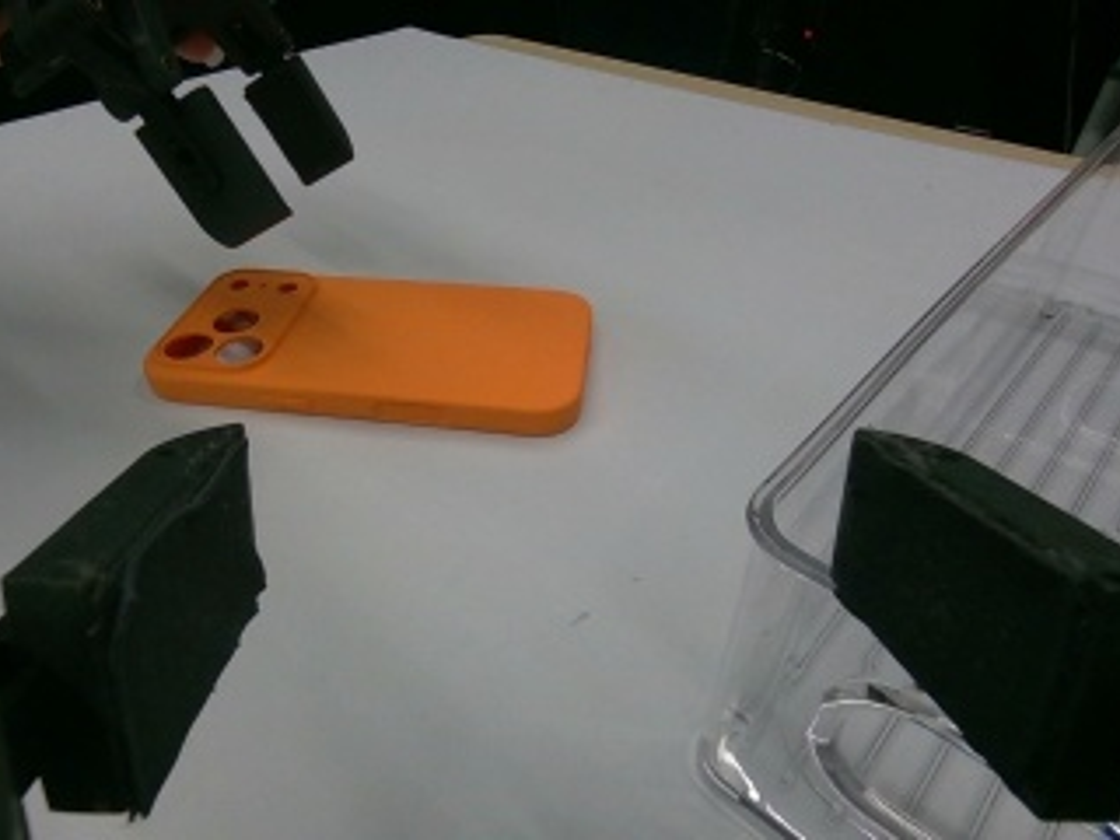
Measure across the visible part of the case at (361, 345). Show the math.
True size ≈ 14.9 cm
Opposite edges: (169, 327), (587, 368)
Size in pixels = √((587 − 169)² + (368 − 327)²) = 420 px
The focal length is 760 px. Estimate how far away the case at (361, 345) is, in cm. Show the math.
Distance = focal length × true size / size in pixels = 760 × 14.9 / 420 = 27.0 cm
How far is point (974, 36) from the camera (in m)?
1.57
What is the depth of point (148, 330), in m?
0.30
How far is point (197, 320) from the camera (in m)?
0.28
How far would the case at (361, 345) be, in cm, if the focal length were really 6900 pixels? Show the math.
Distance = focal length × true size / size in pixels = 6900 × 14.9 / 420 = 244.8 cm
